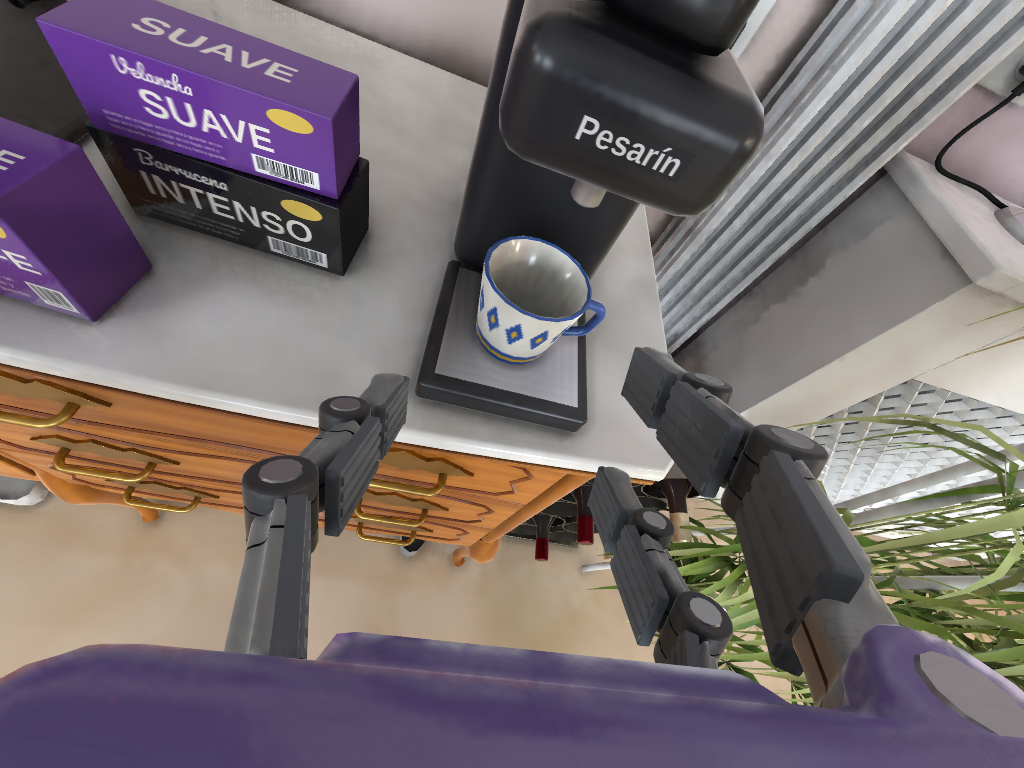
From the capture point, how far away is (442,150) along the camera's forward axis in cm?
41.7

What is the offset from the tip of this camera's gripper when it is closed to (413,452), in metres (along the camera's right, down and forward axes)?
(-0.086, 0.041, 0.201)

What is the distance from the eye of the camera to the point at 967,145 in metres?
0.556

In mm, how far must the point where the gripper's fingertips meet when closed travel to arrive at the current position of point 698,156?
130

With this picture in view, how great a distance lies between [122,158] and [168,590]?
87.6 centimetres

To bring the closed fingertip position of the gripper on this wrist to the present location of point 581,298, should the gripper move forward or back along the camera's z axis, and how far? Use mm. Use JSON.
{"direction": "forward", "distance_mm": 105}

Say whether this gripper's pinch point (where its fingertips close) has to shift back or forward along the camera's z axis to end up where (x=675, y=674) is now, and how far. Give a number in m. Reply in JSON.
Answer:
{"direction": "back", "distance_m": 0.107}

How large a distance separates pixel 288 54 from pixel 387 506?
45.5cm

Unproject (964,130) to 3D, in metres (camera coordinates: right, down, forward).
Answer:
(0.596, -0.334, 0.520)

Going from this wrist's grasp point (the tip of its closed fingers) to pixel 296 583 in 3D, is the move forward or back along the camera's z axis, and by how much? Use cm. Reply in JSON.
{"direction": "back", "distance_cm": 8.1}

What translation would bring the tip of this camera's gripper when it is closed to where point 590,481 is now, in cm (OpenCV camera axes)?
(13.1, 14.4, 51.3)

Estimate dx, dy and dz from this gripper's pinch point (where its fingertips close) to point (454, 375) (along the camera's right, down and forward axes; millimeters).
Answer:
(-37, -24, 111)

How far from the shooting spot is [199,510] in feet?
2.790

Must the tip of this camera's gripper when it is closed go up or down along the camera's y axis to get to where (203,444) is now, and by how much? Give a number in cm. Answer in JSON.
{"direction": "down", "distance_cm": 4.0}

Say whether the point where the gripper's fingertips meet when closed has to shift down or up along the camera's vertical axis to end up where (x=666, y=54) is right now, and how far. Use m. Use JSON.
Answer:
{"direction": "up", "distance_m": 0.136}

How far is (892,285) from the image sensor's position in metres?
0.539

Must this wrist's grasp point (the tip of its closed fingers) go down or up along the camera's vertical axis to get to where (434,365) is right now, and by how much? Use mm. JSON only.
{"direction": "up", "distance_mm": 31}

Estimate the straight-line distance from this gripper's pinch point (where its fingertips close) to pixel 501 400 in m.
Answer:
0.114

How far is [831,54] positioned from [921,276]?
0.964 ft

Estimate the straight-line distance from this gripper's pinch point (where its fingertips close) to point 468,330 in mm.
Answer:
147
